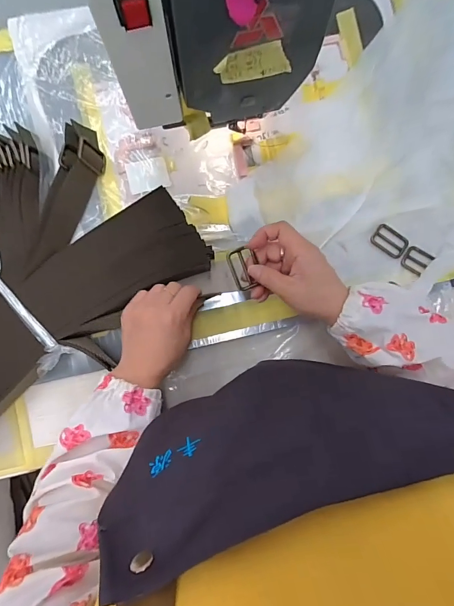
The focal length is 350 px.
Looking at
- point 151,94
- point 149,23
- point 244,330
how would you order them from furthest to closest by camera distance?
1. point 244,330
2. point 151,94
3. point 149,23

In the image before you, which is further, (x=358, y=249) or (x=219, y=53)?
(x=358, y=249)

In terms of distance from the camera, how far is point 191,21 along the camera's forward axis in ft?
0.743

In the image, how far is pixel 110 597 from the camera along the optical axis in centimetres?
15.5

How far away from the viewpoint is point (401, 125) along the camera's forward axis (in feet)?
1.414

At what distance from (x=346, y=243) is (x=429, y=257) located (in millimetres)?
102

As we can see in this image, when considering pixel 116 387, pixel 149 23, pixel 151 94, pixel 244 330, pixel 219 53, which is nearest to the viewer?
pixel 149 23

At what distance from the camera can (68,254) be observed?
39.4 cm

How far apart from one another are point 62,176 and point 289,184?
0.265 m

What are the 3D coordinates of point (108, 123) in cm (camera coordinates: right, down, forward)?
(-14.7, -22.3, 43.9)

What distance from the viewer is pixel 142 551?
0.175 m

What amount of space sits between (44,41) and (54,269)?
294 millimetres

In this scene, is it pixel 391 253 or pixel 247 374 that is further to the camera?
pixel 391 253

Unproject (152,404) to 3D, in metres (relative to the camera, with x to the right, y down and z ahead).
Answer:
(-0.073, 0.099, 0.331)

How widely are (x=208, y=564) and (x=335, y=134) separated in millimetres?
464

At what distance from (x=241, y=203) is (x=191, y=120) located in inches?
4.09

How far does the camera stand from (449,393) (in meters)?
0.237

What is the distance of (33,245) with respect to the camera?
389mm

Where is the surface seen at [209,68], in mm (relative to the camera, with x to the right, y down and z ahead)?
(-13, -171, 260)

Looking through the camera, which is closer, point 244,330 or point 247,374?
point 247,374

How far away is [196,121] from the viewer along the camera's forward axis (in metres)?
0.358

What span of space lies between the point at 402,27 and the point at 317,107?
143 mm

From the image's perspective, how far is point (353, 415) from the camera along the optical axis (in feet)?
0.729
